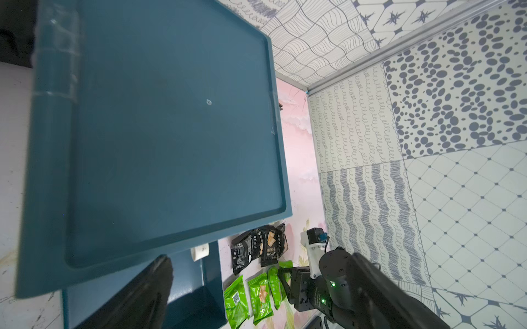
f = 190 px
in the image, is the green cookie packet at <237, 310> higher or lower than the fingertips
In the image, the green cookie packet at <237, 310> appears lower than the fingertips.
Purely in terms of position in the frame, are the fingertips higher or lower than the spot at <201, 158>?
The fingertips are lower in the frame.
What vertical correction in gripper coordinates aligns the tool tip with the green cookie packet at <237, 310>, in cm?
The gripper should go 32.0 cm down.
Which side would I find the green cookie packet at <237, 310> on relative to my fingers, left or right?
Left, as far as I can tell.
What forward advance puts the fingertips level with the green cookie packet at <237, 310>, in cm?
I'd say 13.6 cm.
